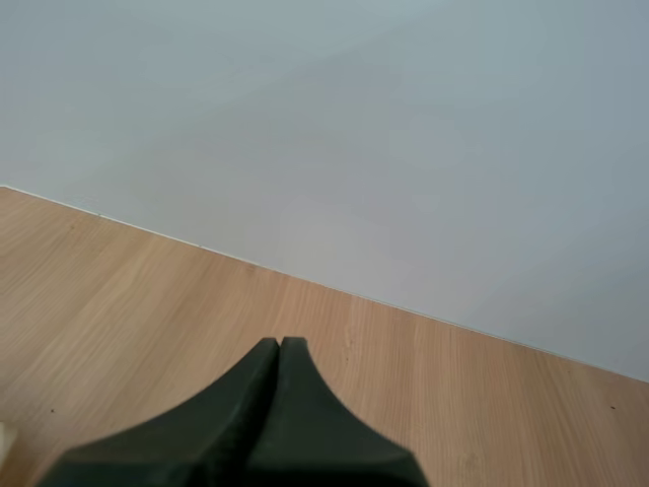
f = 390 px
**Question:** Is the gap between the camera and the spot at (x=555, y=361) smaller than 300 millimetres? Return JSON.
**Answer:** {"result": false}

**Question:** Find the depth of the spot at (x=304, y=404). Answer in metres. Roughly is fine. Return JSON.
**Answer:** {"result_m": 0.08}

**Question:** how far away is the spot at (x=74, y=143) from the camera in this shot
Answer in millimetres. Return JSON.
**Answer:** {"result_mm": 434}

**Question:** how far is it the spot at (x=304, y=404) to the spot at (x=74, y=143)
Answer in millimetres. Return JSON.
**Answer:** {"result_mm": 476}

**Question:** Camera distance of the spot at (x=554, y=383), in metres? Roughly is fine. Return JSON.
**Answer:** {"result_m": 0.45}

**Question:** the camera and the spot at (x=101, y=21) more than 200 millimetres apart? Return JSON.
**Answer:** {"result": true}

